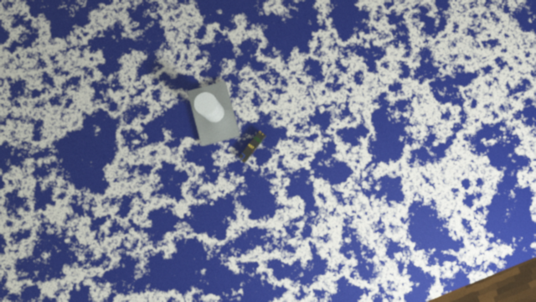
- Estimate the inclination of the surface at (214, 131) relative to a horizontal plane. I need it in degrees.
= 0
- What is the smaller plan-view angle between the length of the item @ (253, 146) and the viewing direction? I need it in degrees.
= 37
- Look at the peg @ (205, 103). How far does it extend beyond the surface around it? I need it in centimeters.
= 6.6
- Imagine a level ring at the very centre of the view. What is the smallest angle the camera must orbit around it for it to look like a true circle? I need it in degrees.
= 3
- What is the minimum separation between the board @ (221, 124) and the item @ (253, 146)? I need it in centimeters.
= 2.2
